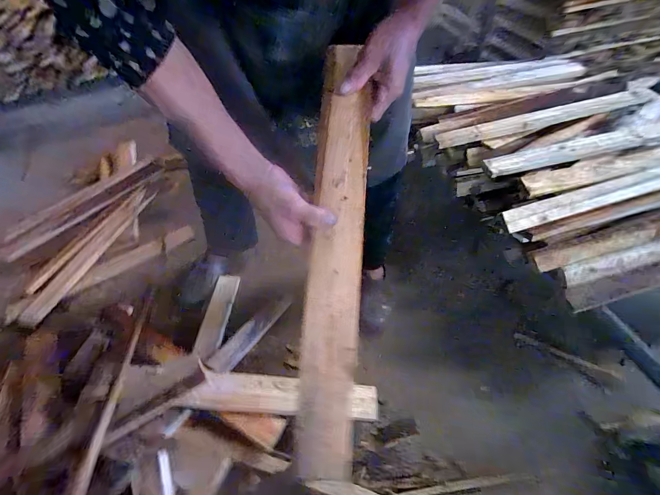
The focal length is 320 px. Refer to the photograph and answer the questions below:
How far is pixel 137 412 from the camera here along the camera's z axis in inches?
19.52

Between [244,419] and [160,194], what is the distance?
0.716 meters

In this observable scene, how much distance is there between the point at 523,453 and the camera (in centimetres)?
50.2

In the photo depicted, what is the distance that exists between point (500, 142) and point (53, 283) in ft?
3.729

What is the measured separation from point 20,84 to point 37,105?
0.083 meters

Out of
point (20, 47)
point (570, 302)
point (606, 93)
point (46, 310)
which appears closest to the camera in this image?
point (570, 302)

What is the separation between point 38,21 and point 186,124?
4.701 ft

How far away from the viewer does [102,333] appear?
75.3cm

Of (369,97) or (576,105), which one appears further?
(576,105)

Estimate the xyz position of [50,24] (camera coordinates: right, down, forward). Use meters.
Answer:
(-1.032, -0.820, 1.204)

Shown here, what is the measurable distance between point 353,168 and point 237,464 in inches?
20.58

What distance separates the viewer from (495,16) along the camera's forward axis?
3.304 feet

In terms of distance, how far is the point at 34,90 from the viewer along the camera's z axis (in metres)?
1.331

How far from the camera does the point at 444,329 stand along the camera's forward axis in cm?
68.4

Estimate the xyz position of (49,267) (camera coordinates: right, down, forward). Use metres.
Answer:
(-0.767, 0.056, 0.885)

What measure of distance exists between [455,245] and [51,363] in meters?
0.896

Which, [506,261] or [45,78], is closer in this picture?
[506,261]

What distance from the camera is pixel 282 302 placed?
77.2 centimetres

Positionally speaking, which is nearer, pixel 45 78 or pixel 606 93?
pixel 606 93

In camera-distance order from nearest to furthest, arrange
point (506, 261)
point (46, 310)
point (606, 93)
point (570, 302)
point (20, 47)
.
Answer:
1. point (570, 302)
2. point (506, 261)
3. point (606, 93)
4. point (46, 310)
5. point (20, 47)

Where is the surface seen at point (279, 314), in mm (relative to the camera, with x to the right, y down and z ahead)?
(-118, 159, 753)

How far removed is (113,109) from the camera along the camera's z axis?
1.350 m

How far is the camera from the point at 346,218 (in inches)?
14.60
